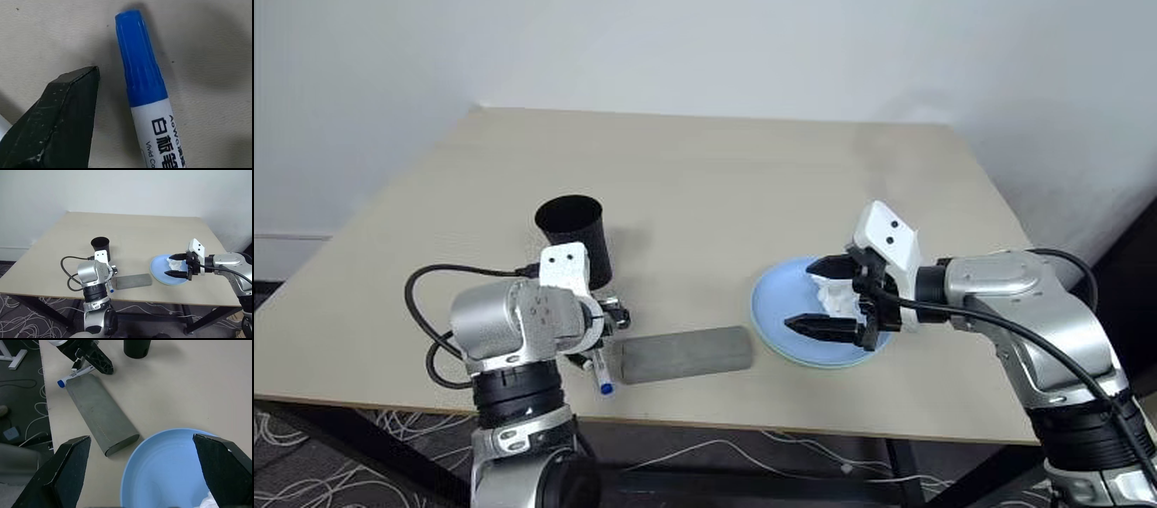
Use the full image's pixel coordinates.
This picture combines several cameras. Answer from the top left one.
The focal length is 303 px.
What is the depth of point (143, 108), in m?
0.10
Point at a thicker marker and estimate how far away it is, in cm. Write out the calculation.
Position in the image: (151, 118)
Edges: (134, 120), (171, 110)
Span in pixels = sqrt((171 - 134)^2 + (120 - 110)^2) = 38 px
Real span ≈ 1.3 cm
Depth = focal length * real span / span in pixels = 303 * 1.3 / 38 = 10.4 cm
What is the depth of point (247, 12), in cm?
12.0
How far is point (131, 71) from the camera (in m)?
0.10
